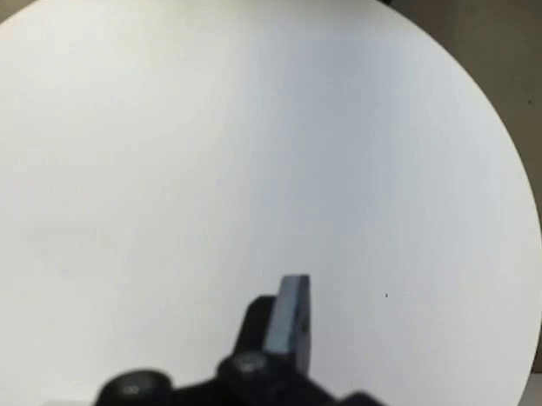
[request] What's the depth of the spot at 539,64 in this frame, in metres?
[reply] 1.576 m
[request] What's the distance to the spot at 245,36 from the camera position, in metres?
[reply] 0.833 m
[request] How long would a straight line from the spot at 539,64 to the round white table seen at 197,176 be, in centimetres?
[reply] 111.4 cm
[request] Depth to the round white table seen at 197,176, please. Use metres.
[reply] 0.851 m
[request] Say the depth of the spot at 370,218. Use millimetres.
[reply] 864 mm
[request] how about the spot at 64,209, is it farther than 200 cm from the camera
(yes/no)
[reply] No
